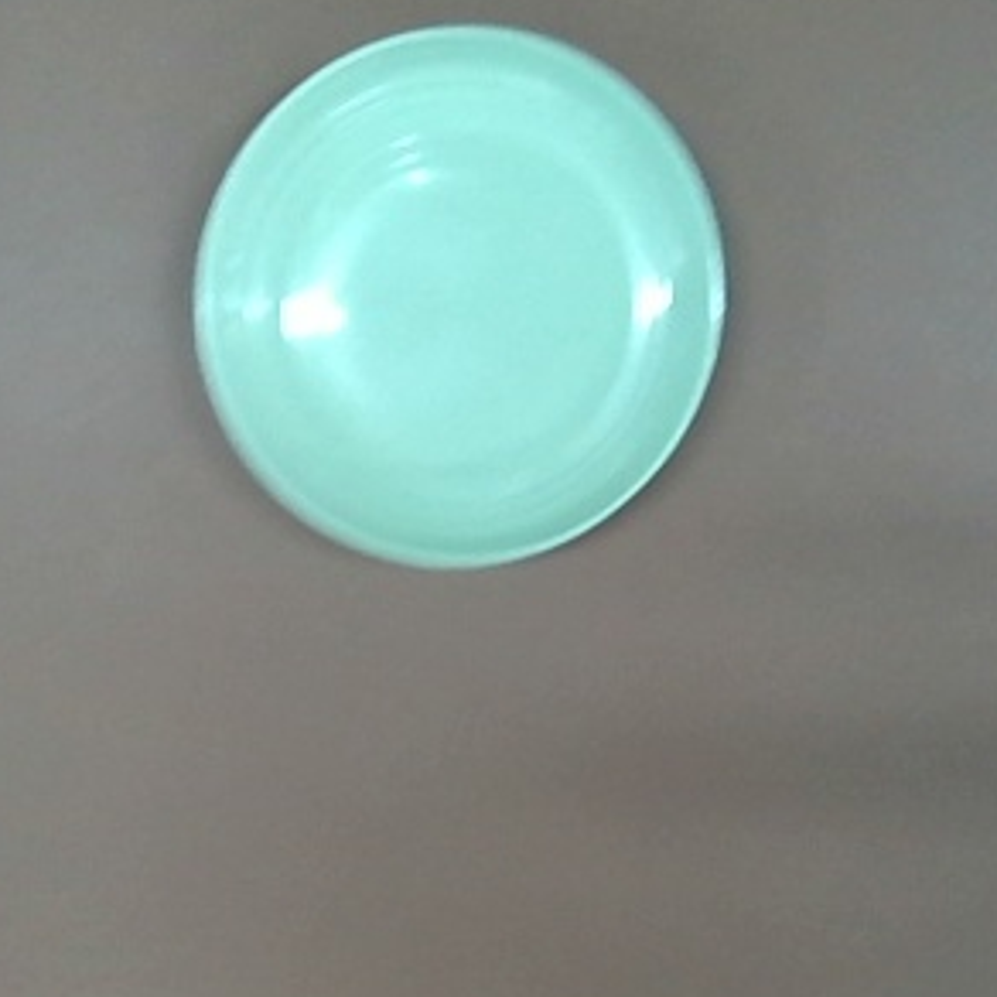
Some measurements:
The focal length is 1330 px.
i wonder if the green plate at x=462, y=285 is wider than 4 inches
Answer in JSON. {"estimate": true}
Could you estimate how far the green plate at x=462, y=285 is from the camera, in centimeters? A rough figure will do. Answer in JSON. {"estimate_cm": 52}
